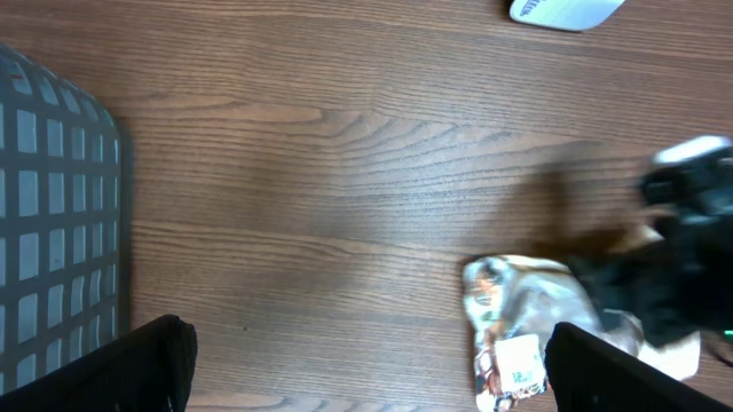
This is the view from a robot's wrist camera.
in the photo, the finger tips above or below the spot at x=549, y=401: Above.
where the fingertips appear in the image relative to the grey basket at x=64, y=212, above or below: Below.
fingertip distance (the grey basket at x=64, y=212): 245 millimeters.
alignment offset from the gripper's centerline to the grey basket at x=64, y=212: 197 millimeters left, 36 millimeters down.
